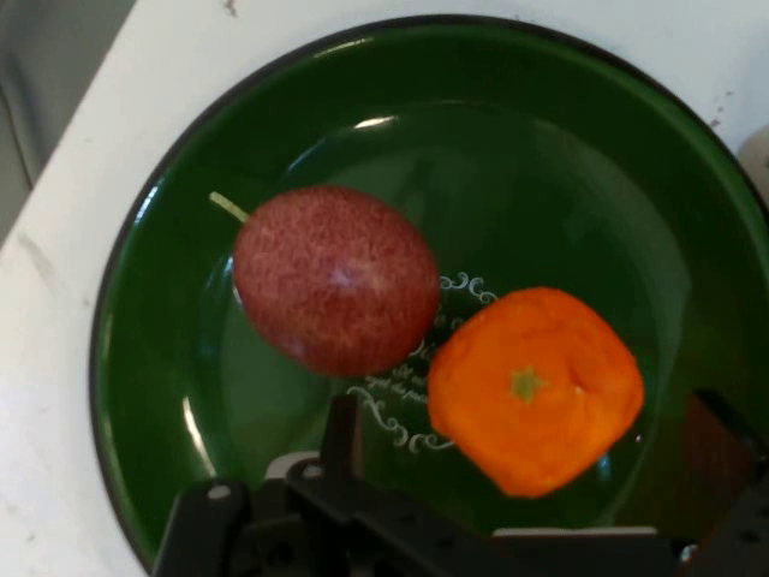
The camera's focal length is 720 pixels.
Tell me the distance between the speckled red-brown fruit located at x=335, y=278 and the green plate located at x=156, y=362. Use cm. My estimate is 8.7 cm.
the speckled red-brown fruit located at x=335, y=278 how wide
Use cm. Around 6.4 cm across.
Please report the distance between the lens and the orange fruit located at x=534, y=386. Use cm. It's roughly 20.3 cm from the lens.
